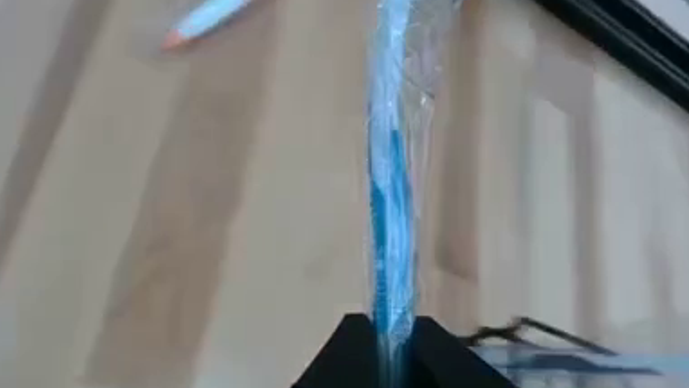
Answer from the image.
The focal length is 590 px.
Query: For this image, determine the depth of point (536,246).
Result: 41.9cm.
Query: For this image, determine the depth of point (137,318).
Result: 25.2cm.
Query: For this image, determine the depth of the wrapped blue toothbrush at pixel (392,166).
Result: 10.5cm.
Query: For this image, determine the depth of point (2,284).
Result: 22.7cm.
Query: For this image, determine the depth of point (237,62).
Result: 32.9cm.
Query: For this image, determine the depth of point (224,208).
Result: 29.3cm.
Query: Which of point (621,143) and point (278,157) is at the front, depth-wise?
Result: Point (278,157).
